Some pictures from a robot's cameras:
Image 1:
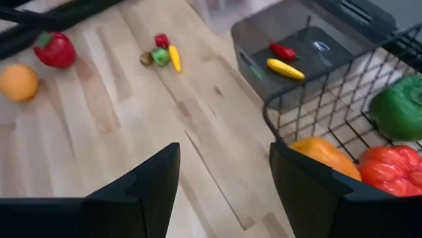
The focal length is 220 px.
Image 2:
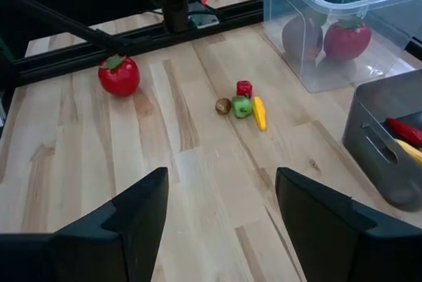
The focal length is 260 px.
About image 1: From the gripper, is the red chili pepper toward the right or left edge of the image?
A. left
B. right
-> B
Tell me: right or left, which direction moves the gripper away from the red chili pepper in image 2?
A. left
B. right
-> A
